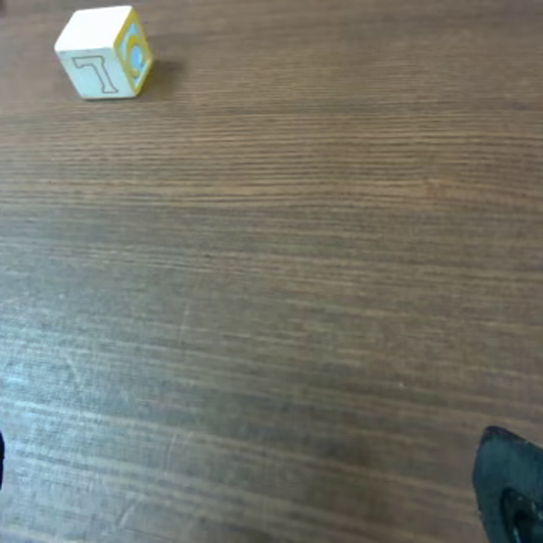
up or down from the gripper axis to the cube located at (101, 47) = up
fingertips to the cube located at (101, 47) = 19.0 centimeters
